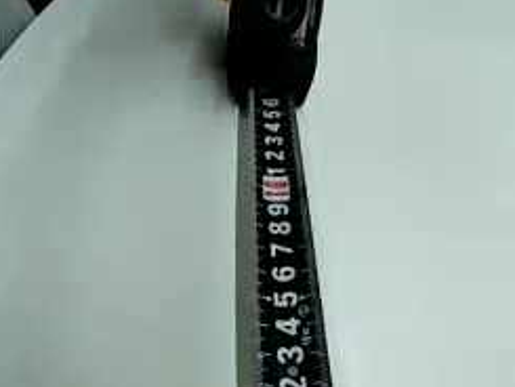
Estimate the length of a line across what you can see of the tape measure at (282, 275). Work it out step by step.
True size ≈ 2.6 cm
Opposite edges: (240, 281), (313, 271)
Size in pixels = √((313 − 240)² + (281 − 271)²) = 74 px
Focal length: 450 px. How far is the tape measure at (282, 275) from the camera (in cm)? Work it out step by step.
Distance = focal length × true size / size in pixels = 450 × 2.6 / 74 = 15.8 cm
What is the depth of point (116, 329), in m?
0.141
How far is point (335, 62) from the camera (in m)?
0.264
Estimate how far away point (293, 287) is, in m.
0.150
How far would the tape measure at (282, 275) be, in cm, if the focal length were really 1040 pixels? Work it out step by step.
Distance = focal length × true size / size in pixels = 1040 × 2.6 / 74 = 36.5 cm
